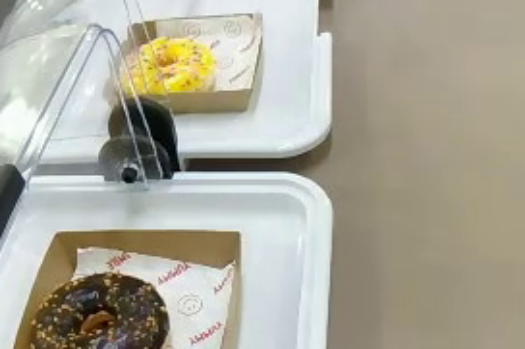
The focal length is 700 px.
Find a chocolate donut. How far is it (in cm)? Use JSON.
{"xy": [101, 326], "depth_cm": 45.3}
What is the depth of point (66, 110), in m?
0.394
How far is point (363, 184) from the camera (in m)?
0.560
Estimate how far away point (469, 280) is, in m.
0.483
